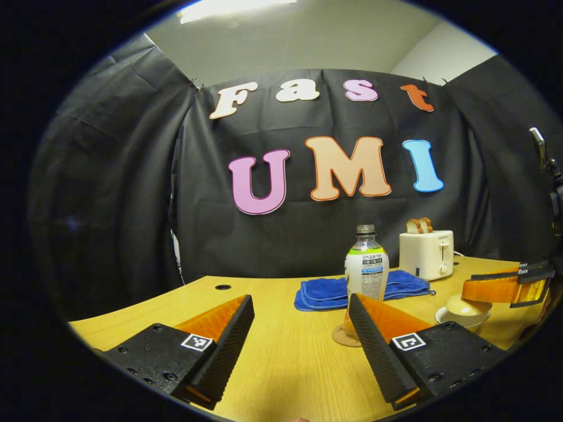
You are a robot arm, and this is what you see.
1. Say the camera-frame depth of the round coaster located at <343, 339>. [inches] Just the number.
8.6
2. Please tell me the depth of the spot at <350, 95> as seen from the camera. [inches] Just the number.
33.3
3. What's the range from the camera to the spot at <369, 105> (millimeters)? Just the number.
815
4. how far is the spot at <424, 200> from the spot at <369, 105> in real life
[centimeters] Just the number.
67.1
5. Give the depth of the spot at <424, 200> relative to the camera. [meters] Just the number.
0.651
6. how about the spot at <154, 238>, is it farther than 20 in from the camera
yep
